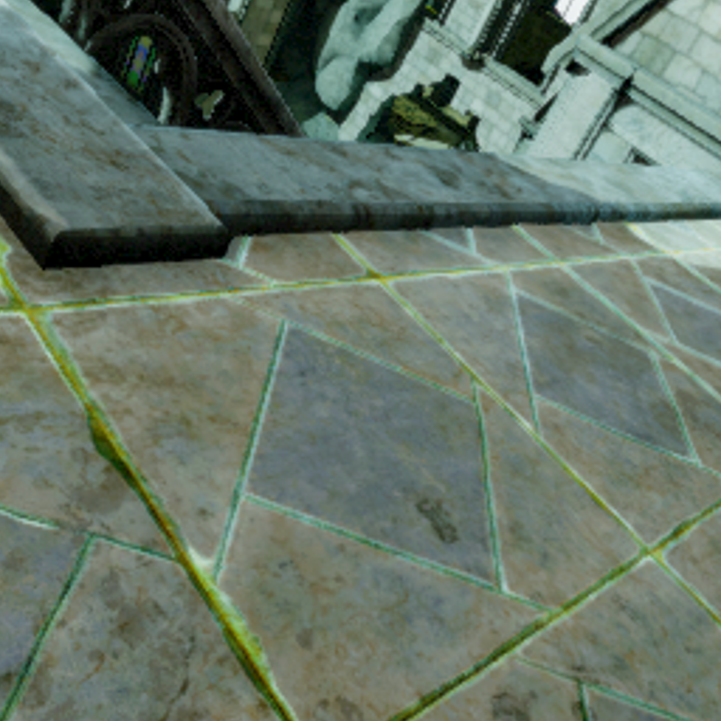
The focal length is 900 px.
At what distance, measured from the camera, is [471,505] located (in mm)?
2225

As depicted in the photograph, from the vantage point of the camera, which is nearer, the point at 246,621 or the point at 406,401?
the point at 246,621

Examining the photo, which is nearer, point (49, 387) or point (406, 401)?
point (49, 387)

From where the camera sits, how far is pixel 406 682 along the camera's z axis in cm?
171

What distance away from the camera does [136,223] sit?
7.81ft

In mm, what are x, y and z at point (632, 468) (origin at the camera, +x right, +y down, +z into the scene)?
(819, 316, 2714)

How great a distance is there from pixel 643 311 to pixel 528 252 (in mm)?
565

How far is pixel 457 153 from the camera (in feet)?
13.8

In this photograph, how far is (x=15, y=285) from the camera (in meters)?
2.13

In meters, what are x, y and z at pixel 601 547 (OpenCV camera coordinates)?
(0.62, 0.47, 2.32)

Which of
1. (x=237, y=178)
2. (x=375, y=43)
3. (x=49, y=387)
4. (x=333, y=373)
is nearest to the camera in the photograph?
(x=49, y=387)

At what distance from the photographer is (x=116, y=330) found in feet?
7.10

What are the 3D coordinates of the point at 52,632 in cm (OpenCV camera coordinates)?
(-49, 43, 148)

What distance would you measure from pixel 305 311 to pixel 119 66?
33471 mm

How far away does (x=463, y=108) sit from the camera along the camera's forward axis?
2779 centimetres

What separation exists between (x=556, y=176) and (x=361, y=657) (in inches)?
136

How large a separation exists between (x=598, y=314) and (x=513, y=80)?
960 inches

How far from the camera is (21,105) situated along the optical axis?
2.63m

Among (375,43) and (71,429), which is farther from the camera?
(375,43)

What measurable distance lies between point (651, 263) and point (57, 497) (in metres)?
3.50

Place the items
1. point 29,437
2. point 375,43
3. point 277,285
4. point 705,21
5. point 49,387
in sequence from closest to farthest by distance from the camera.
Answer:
point 29,437 → point 49,387 → point 277,285 → point 705,21 → point 375,43

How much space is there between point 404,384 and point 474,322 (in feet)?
1.99

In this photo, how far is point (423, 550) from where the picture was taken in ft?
6.63
